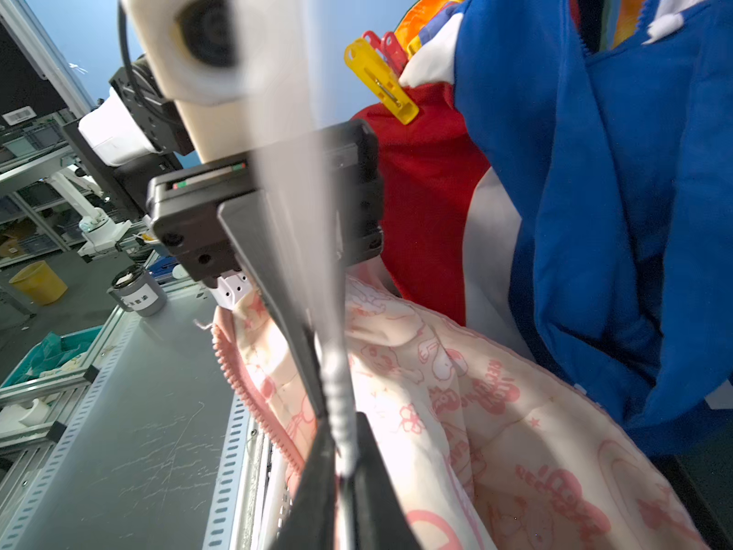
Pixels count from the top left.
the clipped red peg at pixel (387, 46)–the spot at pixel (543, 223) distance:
14.6 cm
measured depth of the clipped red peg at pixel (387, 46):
20.2 cm
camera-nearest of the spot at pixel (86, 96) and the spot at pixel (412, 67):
the spot at pixel (412, 67)
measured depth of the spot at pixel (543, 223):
19.6 cm
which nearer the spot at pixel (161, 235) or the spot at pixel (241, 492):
the spot at pixel (161, 235)
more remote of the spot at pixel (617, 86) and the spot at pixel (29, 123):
the spot at pixel (29, 123)
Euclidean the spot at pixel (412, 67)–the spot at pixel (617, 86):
11.8 cm
